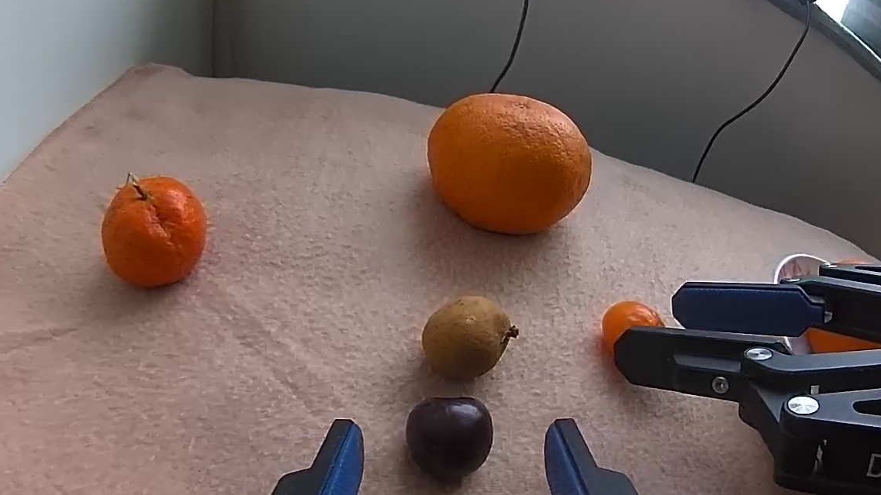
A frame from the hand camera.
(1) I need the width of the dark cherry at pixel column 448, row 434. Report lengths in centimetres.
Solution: Probably around 2.4 centimetres.
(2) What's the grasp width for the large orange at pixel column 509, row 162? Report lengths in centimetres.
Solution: Close to 7.0 centimetres.
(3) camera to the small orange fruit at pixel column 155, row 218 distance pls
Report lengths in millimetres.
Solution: 134 millimetres or so.
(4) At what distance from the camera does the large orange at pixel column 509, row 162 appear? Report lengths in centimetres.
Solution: 18.0 centimetres, roughly.
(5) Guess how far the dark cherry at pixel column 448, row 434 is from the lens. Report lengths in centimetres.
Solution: Estimated at 12.7 centimetres.
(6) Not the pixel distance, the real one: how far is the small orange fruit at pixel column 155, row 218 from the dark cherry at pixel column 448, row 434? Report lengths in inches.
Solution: Approximately 4.6 inches.
